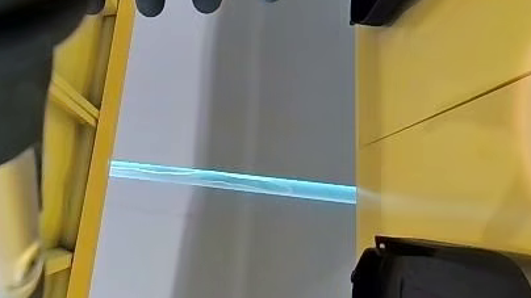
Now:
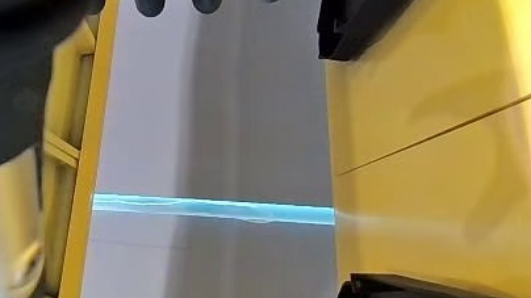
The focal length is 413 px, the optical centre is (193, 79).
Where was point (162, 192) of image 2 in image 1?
[180, 162]
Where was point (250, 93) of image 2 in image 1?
[273, 67]
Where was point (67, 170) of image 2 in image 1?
[87, 128]
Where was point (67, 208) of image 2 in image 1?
[86, 166]
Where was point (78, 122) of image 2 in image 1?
[98, 81]
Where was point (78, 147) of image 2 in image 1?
[97, 107]
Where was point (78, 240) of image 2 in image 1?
[96, 199]
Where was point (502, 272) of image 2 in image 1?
out of view
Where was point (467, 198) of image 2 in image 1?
[508, 160]
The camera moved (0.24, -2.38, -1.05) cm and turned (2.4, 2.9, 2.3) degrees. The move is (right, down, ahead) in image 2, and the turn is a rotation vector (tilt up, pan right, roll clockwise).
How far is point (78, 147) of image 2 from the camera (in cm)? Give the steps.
In image 1: (97, 107)
Lens distortion: small
Without the rotation = (97, 107) rotated by (-2.4, -2.9, -2.3) degrees = (76, 129)
Parallax in y = 129 - 147 = -18 px
Pixels from centre = 129 - 79 = 50 px
Depth = (focal length * move down - pixels from centre * move ahead) / parallax = (413 * (-2.38) - 50 * (-1.05)) / (-18) = (-982.94 - (-52.5)) / (-18) = -930.44 / (-18) = 51.7 cm
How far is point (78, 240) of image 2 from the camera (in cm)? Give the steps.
In image 1: (96, 199)
Lens distortion: small
Without the rotation = (96, 199) rotated by (-2.4, -2.9, -2.3) degrees = (78, 224)
Parallax in y = 224 - 240 = -16 px
Pixels from centre = 224 - 79 = 145 px
Depth = (focal length * move down - pixels from centre * move ahead) / parallax = (413 * (-2.38) - 145 * (-1.05)) / (-16) = (-982.94 - (-152.25)) / (-16) = -830.69 / (-16) = 51.9 cm
